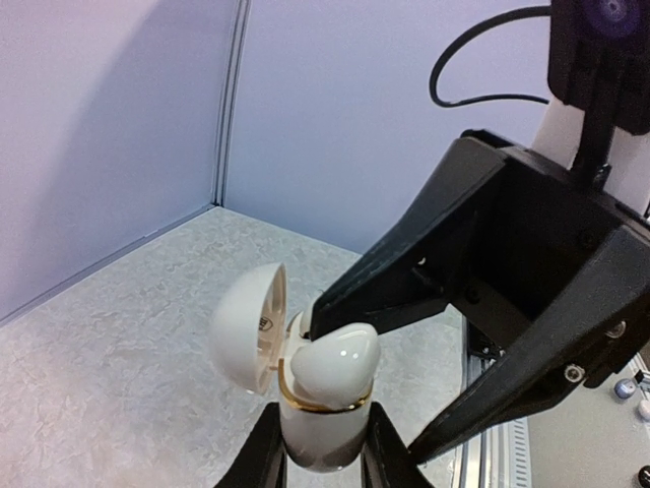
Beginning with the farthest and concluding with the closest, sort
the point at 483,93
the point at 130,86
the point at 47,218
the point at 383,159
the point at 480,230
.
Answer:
the point at 383,159 > the point at 483,93 > the point at 130,86 > the point at 47,218 > the point at 480,230

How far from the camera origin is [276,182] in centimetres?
93.9

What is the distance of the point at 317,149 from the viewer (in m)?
0.864

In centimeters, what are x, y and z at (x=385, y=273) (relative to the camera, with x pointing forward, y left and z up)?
(8.2, -1.5, -0.8)

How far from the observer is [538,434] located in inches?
16.62

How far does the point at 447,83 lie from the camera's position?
696 mm

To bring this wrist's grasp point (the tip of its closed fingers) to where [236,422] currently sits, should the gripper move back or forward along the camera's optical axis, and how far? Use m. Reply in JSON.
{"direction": "forward", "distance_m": 0.300}

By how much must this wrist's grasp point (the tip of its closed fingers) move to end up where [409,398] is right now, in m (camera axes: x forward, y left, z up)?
(0.386, -0.133, -0.187)

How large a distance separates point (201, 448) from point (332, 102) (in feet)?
2.505

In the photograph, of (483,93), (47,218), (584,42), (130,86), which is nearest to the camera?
(584,42)

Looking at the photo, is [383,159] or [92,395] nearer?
[92,395]

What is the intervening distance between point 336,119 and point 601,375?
0.805m

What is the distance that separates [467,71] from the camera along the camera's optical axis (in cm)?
66.9

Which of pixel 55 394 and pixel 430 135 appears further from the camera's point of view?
pixel 430 135

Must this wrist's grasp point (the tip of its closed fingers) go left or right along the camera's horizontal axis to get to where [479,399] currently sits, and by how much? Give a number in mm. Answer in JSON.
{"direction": "right", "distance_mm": 29}

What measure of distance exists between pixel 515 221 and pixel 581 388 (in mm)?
693

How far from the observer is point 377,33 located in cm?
70.5

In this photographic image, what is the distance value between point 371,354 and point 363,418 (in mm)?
16

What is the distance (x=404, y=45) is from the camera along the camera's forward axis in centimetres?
69.5

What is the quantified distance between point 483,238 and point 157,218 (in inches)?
32.25

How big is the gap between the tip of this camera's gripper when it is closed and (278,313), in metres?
0.034

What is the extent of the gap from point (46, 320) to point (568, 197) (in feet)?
2.160

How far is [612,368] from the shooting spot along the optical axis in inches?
3.50

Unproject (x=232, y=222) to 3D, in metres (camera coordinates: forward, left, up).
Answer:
(0.889, 0.237, 0.047)

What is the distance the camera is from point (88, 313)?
48.6 cm

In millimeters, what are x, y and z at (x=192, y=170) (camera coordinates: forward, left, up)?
(865, 345, 185)
